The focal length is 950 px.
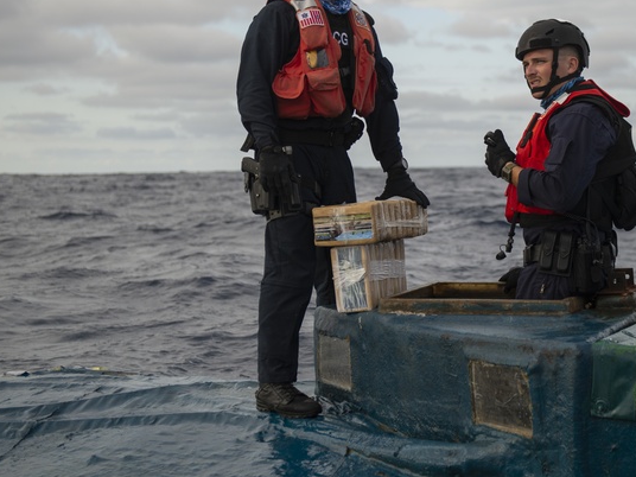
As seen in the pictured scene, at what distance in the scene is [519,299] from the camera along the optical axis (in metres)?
3.78

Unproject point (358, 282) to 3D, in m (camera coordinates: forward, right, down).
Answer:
(3.93, 0.17, 0.18)

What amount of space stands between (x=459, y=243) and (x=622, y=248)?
10.9 feet

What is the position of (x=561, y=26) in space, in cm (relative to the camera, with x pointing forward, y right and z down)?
(400, 104, -91)

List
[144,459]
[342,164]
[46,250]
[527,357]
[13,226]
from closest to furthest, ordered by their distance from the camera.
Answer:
[527,357], [144,459], [342,164], [46,250], [13,226]

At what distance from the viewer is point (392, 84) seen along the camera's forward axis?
15.6ft

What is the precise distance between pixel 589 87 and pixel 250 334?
659 cm

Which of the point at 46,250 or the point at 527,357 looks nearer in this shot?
the point at 527,357

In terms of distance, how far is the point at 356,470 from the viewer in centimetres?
355

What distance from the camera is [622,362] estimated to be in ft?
9.78

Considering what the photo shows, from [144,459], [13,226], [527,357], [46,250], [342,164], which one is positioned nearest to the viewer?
[527,357]

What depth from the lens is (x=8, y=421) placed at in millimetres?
4326

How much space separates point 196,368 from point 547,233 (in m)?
5.11

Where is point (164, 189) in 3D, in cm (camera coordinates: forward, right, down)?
(5348, -841, -272)

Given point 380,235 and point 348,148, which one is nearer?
point 380,235

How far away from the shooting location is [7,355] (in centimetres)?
880

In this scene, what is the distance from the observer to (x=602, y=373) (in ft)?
9.89

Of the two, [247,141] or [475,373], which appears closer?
[475,373]

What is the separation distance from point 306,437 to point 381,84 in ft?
5.99

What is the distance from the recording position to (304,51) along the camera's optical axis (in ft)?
13.9

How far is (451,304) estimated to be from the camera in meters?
3.74

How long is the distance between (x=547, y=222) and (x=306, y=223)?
1056 mm

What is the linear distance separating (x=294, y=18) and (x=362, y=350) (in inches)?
59.4
